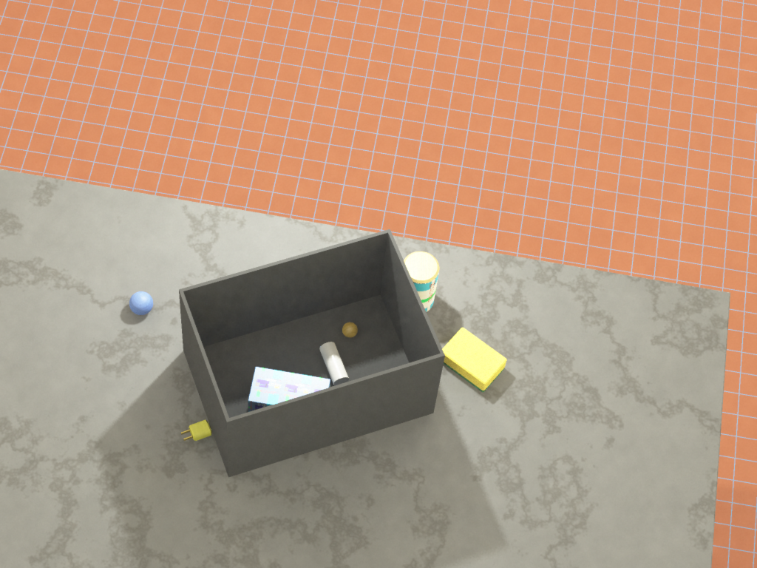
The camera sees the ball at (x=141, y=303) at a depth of 3.17 m.
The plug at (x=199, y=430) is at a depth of 3.07 m.
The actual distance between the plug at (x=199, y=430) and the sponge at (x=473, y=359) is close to 0.50 m.
